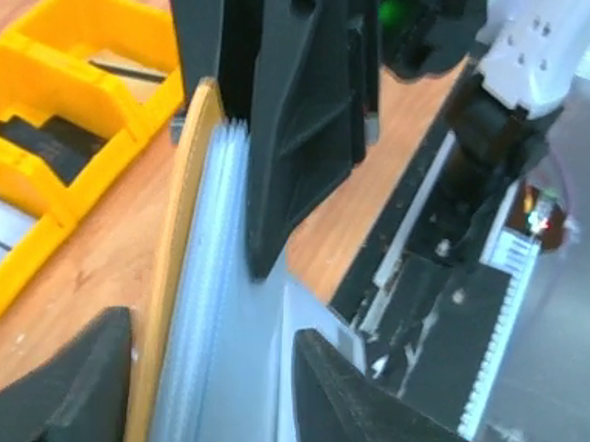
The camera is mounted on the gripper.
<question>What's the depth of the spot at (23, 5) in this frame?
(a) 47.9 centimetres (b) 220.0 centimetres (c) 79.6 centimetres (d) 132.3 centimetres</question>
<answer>c</answer>
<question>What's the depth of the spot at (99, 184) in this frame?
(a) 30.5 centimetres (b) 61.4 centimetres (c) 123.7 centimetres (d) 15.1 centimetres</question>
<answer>b</answer>
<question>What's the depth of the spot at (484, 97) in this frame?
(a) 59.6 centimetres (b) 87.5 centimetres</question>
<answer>a</answer>
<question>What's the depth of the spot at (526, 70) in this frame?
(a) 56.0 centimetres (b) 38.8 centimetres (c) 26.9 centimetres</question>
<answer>a</answer>
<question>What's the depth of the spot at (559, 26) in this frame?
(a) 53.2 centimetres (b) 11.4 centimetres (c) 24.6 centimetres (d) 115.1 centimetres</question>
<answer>a</answer>
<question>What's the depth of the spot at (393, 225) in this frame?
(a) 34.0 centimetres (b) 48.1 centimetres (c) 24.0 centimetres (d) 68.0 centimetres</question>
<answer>d</answer>
